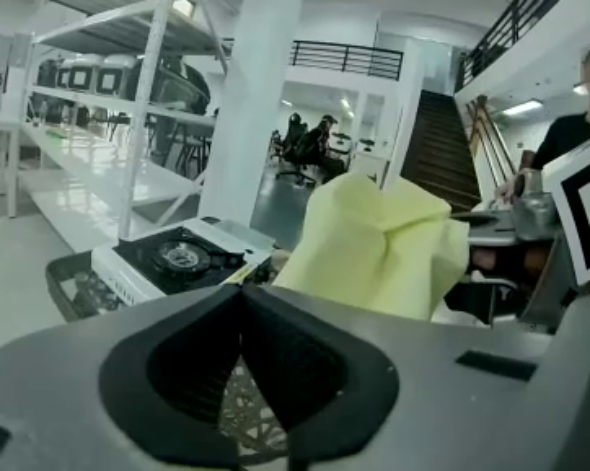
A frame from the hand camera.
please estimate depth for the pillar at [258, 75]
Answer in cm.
96.2
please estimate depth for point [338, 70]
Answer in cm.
523.4
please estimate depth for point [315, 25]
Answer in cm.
497.2
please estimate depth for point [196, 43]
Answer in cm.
98.6
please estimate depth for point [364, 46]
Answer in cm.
494.6
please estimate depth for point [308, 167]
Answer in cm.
402.1
